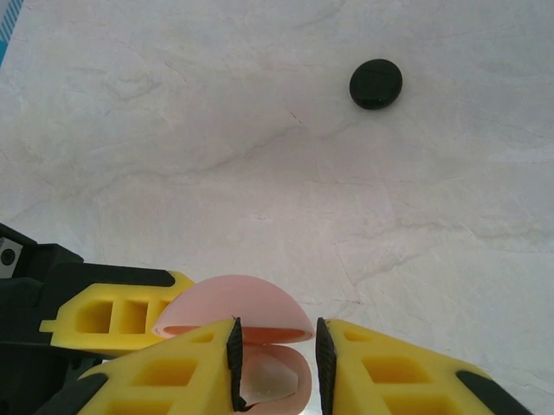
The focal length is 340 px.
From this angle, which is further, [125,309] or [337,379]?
[125,309]

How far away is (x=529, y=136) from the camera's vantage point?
28.9 centimetres

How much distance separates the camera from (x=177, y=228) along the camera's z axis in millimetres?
387

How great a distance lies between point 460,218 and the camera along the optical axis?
29.6cm

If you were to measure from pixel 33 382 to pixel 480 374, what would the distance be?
135 mm

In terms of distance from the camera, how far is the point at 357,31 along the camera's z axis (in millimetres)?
356

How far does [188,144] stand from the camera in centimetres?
40.1

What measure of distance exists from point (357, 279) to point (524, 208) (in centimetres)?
15.0

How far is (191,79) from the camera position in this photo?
1.364 ft

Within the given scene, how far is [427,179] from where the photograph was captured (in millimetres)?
310

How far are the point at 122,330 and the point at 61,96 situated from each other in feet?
1.654

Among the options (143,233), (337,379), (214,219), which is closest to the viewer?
(337,379)

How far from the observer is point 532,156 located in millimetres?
286

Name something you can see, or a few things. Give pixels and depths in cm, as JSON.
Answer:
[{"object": "worktop", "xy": [173, 129], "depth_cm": 41.2}]

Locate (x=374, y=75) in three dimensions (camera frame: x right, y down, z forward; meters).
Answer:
(0.097, -0.127, 0.324)

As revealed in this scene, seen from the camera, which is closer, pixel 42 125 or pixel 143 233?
pixel 143 233

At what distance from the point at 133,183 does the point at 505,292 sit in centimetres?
40.1

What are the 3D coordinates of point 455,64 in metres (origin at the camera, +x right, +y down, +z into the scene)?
(0.173, -0.137, 0.318)
